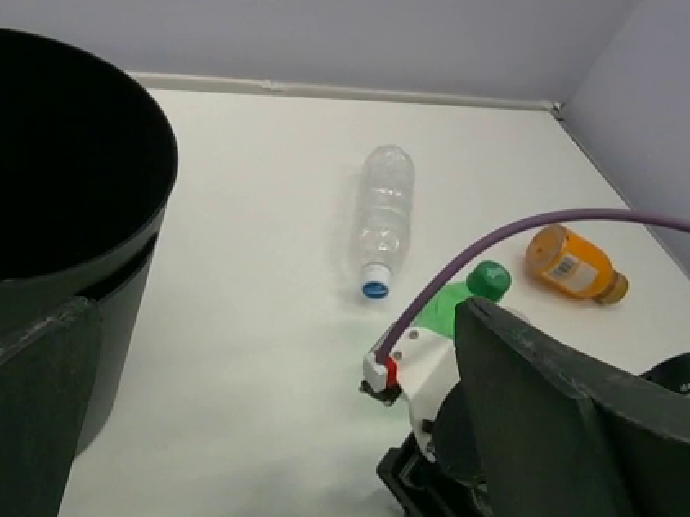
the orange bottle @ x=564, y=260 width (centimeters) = 6
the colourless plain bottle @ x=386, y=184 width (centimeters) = 6
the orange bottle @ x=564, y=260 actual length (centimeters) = 13
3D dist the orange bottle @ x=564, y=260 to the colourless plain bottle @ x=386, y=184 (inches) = 9
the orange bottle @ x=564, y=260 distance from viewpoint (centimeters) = 72
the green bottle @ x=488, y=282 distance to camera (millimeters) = 495
